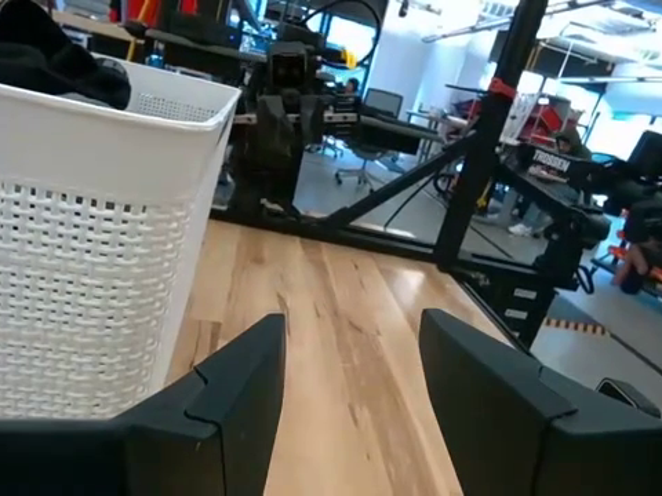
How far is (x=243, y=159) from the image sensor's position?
71.7 centimetres

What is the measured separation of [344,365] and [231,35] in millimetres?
1081

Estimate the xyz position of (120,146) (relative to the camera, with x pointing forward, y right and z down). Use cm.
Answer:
(13.2, -6.3, -3.0)

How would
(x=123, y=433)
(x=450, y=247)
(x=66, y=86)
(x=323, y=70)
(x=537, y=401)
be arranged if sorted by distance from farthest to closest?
(x=450, y=247), (x=323, y=70), (x=66, y=86), (x=537, y=401), (x=123, y=433)

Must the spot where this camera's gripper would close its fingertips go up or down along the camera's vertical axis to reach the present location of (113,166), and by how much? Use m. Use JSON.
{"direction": "up", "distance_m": 0.045}

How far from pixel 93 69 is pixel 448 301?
1.720 ft

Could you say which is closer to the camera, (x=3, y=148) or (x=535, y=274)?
(x=3, y=148)

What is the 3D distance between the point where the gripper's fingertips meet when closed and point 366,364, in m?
0.33

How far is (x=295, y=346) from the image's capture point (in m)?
0.43

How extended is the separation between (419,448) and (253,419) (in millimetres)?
309

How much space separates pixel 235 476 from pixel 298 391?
0.31 meters

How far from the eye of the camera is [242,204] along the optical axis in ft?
2.50

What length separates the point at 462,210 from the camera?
0.81 meters

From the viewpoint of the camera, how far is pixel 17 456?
0.03 metres

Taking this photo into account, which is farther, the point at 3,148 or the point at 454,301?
the point at 454,301

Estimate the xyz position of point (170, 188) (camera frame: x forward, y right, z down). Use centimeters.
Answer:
(14.4, -5.2, -1.9)

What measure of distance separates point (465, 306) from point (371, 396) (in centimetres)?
31.7

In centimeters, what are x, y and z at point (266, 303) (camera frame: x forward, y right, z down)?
(50.6, -7.3, 6.3)

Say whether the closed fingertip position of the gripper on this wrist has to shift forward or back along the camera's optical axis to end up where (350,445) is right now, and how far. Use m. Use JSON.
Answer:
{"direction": "forward", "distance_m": 0.212}

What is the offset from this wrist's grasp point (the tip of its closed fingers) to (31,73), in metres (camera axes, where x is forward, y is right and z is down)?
(0.138, -0.178, -0.119)

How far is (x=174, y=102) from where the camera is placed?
40.0 cm

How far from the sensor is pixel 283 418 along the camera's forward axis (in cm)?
33.3

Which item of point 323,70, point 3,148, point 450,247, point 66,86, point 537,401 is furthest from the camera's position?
point 450,247

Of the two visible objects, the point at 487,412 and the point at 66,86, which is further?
the point at 66,86

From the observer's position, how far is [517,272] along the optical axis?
90.5 centimetres

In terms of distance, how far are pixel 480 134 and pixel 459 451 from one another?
29.88 inches

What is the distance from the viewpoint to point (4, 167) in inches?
5.16
